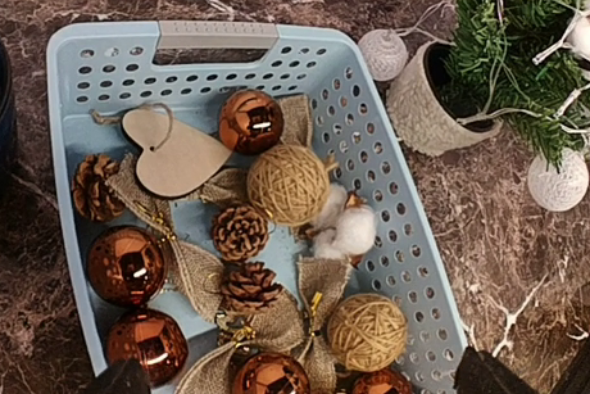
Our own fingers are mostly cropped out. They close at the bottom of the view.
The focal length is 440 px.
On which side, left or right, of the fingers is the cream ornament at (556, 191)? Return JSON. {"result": "right"}
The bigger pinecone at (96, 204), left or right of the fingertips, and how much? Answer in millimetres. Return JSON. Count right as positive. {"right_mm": -114}
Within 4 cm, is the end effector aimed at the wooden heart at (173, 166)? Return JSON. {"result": false}
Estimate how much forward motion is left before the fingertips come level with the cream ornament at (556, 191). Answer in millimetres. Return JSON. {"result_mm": 186}
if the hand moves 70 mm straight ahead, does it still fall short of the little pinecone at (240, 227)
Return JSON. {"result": true}
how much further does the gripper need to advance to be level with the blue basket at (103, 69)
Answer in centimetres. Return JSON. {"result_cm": 17.8}
